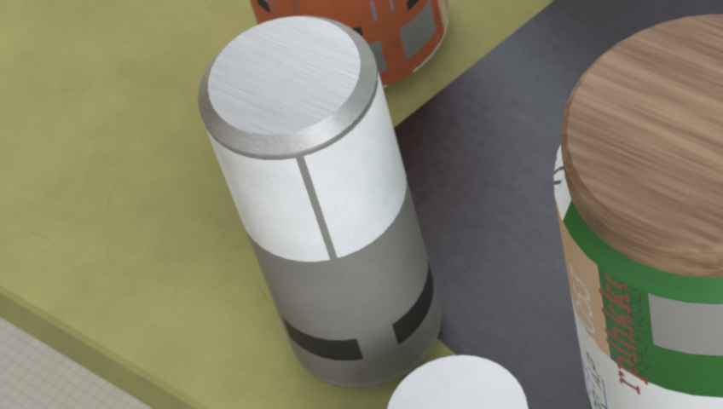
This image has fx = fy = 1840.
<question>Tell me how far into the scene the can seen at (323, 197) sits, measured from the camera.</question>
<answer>Estimated at 21.0 inches.</answer>
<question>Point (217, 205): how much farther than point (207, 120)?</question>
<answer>6.0 inches.</answer>
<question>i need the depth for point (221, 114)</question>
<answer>It's roughly 20.7 inches from the lens.</answer>
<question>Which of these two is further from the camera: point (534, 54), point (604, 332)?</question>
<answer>Looks like point (534, 54).</answer>
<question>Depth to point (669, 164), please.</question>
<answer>Looks like 18.5 inches.</answer>
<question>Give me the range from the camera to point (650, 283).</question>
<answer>Roughly 18.6 inches from the viewpoint.</answer>
